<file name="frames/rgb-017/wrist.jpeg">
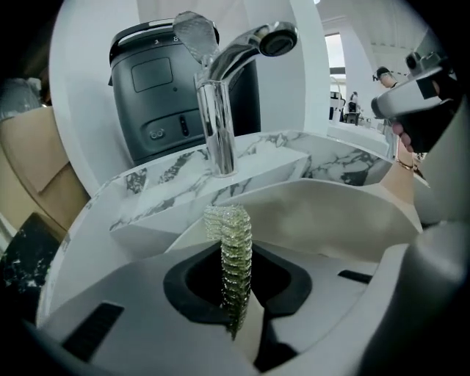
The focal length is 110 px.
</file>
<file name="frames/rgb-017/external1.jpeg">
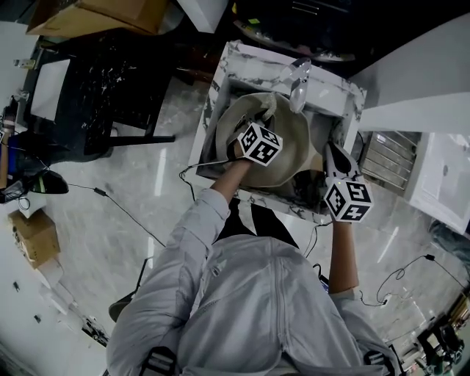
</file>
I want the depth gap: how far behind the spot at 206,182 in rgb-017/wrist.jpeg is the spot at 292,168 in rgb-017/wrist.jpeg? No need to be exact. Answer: About 3 cm further away.
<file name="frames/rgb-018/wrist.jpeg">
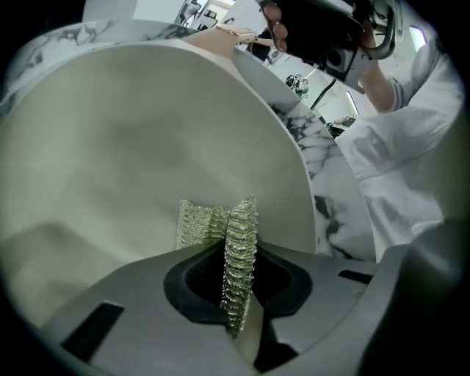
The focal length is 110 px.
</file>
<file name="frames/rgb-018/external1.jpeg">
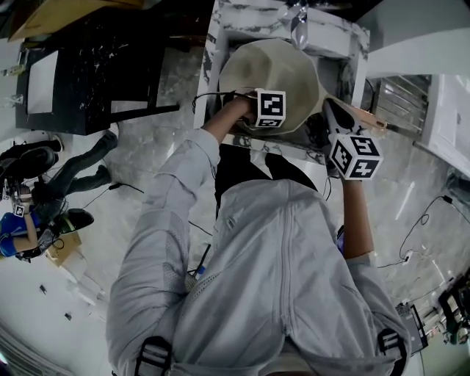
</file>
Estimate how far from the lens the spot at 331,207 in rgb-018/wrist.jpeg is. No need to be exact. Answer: I'd say 7 cm.
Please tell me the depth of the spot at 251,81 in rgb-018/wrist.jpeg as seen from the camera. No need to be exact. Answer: Close to 13 cm.
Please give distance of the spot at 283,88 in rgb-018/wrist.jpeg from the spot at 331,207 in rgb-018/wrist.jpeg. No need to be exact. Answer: I'd say 18 cm.
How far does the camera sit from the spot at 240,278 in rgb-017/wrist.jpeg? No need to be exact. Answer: I'd estimate 8 cm.
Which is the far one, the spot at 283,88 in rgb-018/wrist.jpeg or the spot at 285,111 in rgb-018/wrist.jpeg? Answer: The spot at 285,111 in rgb-018/wrist.jpeg is further away.
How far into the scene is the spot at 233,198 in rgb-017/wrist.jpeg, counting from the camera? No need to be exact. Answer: Roughly 16 cm from the viewpoint.
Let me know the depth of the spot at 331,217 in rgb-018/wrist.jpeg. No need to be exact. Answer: About 7 cm from the camera.
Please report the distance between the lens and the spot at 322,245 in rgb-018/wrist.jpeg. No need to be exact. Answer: That's 7 cm.
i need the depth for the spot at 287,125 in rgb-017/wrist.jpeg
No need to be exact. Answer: Around 38 cm.
